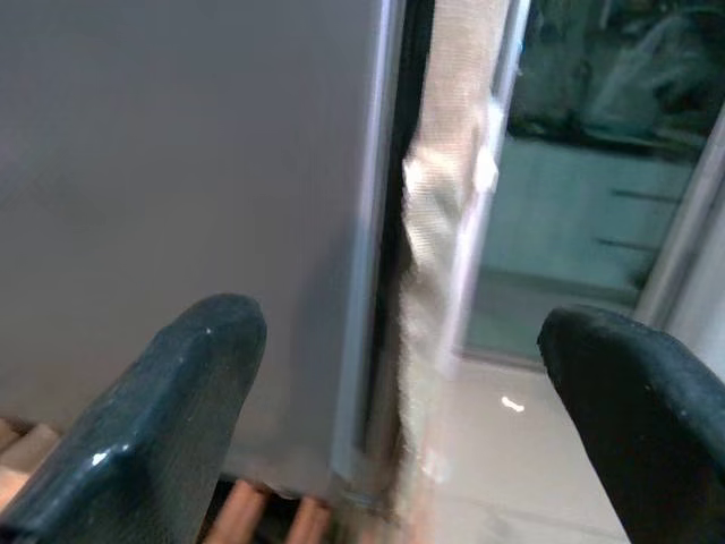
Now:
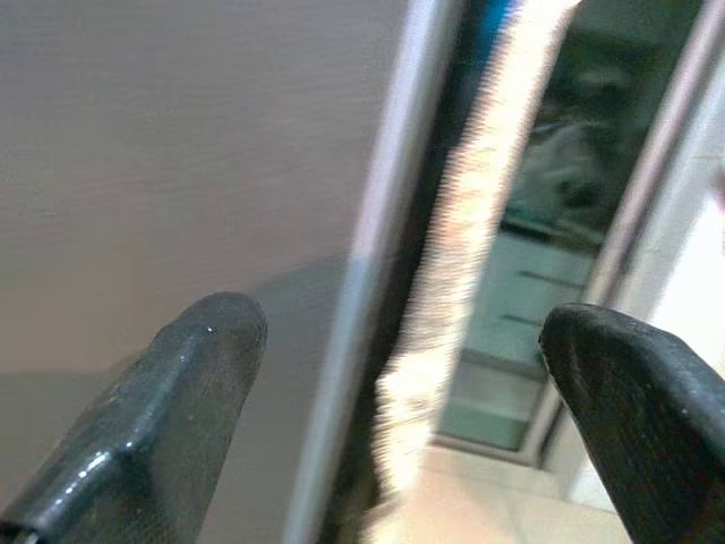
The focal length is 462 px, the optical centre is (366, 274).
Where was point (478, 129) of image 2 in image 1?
out of view
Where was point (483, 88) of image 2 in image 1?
out of view
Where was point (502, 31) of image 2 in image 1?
out of view
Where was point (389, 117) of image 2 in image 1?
out of view
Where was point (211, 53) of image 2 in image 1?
out of view
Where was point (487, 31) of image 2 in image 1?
out of view
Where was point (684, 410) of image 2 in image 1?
on the gripper
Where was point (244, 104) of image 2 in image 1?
out of view
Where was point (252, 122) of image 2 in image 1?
out of view
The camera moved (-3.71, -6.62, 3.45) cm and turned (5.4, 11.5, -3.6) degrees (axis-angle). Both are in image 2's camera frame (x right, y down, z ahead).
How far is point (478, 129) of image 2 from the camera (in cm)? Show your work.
In image 1: out of view, so can't triangulate
Depth by eye: about 15.0 cm
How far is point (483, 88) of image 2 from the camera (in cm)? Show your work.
In image 1: out of view, so can't triangulate
Depth by eye: about 14.6 cm
